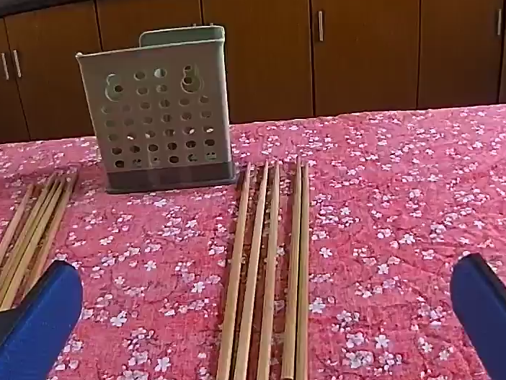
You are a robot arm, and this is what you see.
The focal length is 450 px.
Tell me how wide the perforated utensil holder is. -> around 13 cm
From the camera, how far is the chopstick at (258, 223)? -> around 36 cm
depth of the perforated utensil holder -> around 39 cm
